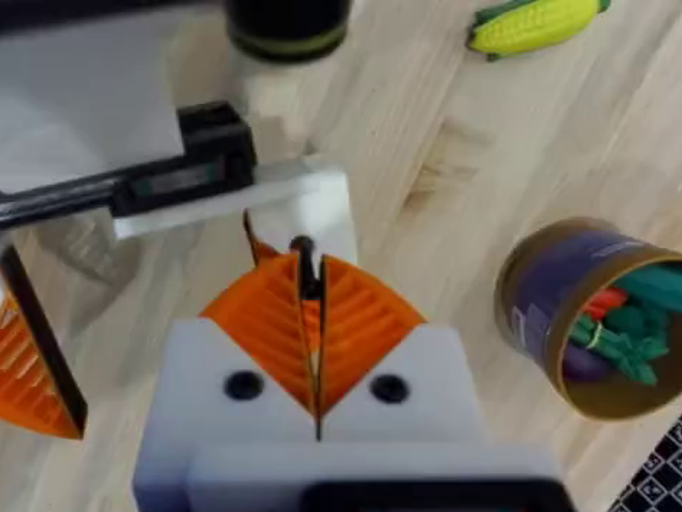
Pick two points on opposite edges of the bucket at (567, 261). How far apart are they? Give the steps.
True size ≈ 11.8 cm
Edges: (546, 373), (670, 249)
Apparent size = √((670 - 546)² + (373 - 249)²) = 175 px
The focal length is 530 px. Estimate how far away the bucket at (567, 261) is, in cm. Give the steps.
Distance from the camera = focal length × true size / apparent size = 530 × 11.8 / 175 = 35.7 cm
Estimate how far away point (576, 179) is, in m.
0.433
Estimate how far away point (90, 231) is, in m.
0.373
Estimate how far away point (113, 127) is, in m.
0.131
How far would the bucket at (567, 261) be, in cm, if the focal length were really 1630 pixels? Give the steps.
Distance from the camera = focal length × true size / apparent size = 1630 × 11.8 / 175 = 109.9 cm
